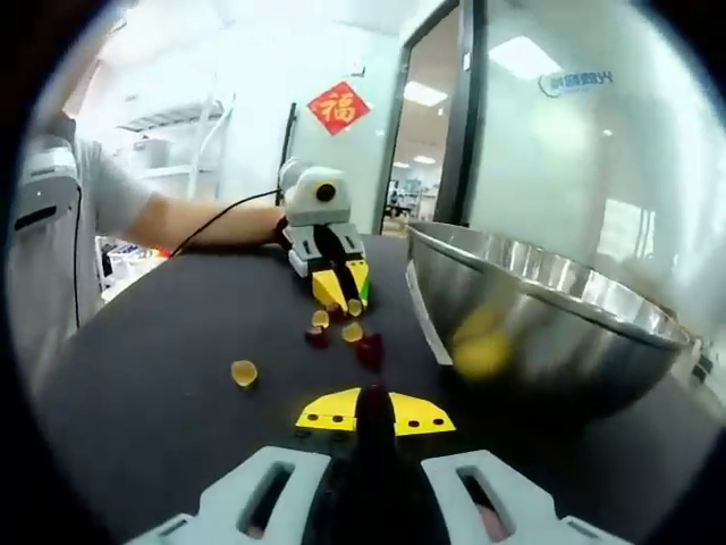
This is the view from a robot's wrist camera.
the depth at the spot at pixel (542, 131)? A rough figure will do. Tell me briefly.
I'd say 42 centimeters.
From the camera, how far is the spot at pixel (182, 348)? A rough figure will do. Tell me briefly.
Close to 12 centimeters.
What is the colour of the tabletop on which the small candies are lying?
Dark grey or black
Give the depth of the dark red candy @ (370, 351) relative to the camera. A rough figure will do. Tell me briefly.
It's about 15 centimeters away.
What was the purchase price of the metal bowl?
The photo cannot show its price.
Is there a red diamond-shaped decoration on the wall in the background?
Yes, a red diamond-shaped decoration is on the wall.
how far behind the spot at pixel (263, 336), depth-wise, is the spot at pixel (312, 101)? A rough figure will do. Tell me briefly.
That's about 121 centimeters.
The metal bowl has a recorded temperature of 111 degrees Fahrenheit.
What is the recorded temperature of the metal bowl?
111 degrees Fahrenheit
